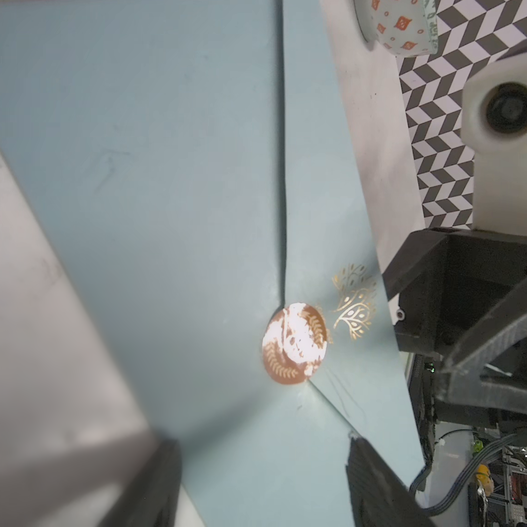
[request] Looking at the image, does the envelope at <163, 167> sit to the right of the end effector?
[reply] No
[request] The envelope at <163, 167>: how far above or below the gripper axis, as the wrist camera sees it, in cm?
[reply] Looks like 7.3 cm up.
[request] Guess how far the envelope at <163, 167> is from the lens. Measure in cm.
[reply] Somewhere near 8.8 cm.
